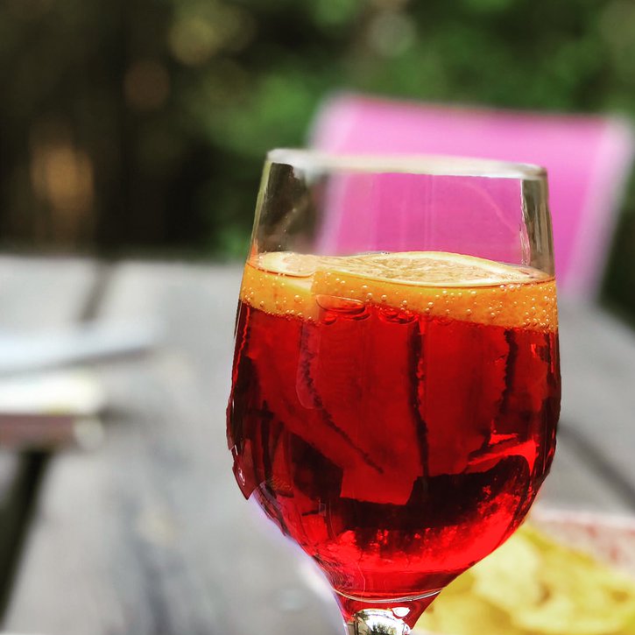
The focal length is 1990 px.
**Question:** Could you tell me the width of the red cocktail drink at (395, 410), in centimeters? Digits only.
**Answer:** 7.6

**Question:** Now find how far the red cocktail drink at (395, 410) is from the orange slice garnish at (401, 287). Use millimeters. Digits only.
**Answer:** 28

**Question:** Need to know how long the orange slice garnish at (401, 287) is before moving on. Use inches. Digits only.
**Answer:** 2.8

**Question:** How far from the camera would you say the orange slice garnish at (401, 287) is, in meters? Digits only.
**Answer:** 0.452

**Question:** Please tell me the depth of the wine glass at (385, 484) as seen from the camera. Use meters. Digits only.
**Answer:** 0.459

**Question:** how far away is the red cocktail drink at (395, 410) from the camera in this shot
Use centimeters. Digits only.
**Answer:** 45.5

